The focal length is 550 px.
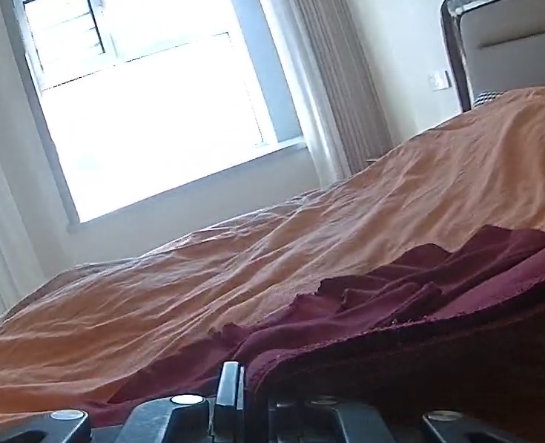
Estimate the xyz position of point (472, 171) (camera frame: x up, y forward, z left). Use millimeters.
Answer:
(94, 987, -373)

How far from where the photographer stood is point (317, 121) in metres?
3.222

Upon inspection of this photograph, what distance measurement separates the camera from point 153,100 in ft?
12.248

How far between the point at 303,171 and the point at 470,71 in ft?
4.765

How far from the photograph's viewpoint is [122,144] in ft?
11.953

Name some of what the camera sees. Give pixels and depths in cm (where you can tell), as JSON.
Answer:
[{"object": "orange bed", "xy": [509, 185], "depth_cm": 85.7}, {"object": "maroon garment", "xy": [472, 296]}, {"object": "bright window", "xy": [146, 88]}]

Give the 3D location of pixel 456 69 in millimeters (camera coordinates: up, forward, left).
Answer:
(658, 2243, -793)

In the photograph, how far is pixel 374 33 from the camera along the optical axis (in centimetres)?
309.3

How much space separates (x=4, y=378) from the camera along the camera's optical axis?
701mm

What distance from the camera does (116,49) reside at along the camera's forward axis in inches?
144.64

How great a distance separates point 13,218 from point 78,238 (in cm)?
39.7

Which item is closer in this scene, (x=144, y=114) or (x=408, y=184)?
(x=408, y=184)

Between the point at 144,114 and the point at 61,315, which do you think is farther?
the point at 144,114

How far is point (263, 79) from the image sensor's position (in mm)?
3809

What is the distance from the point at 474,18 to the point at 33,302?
6.406 ft

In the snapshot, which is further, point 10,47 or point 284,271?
point 10,47

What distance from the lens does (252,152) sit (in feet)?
12.181

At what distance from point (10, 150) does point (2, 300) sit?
826 millimetres
